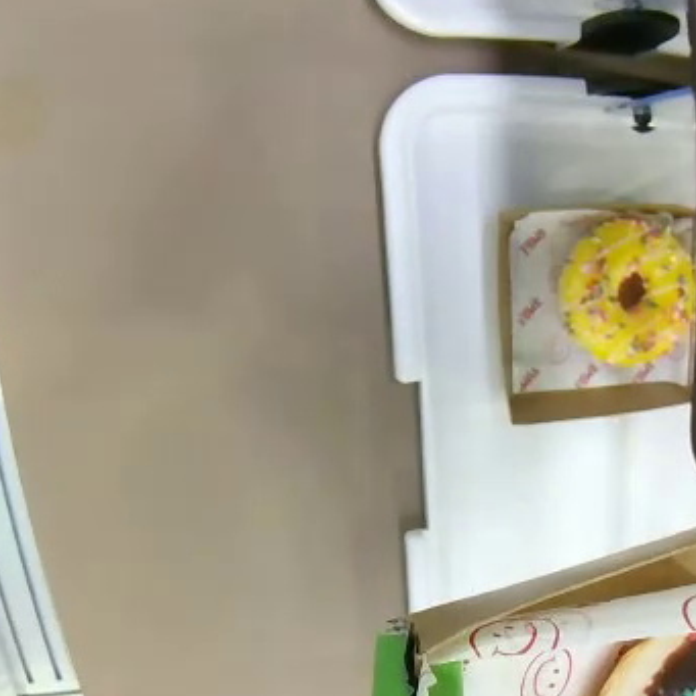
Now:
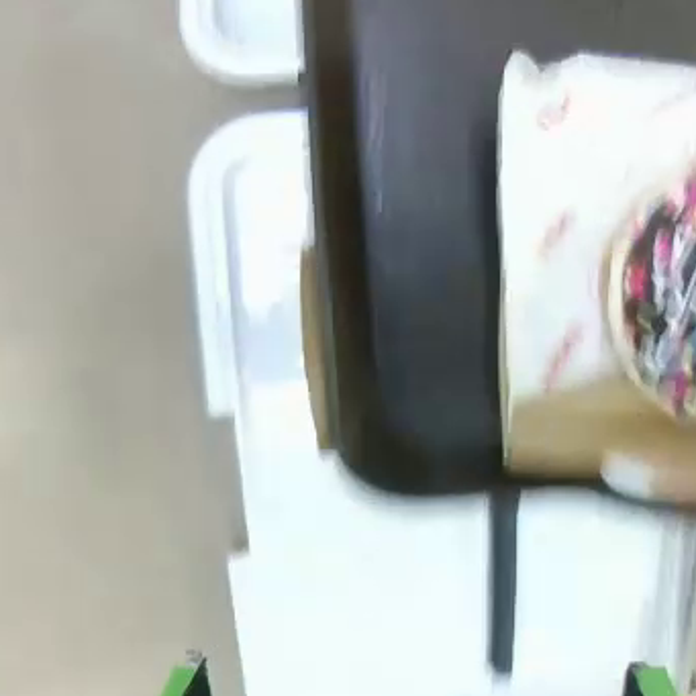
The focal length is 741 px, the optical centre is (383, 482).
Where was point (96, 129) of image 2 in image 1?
[261, 79]
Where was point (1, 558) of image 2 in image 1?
[136, 555]
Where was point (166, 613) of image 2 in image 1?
[325, 598]
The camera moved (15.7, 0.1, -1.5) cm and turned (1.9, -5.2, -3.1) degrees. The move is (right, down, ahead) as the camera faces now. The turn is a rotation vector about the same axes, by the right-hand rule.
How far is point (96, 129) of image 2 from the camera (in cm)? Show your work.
Same point in image 1: (261, 79)
Lens distortion: too large to triangulate
Estimated depth ≈ 40.5 cm
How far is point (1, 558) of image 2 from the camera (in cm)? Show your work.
Same point in image 1: (136, 555)
Lens distortion: too large to triangulate
Estimated depth ≈ 48.8 cm
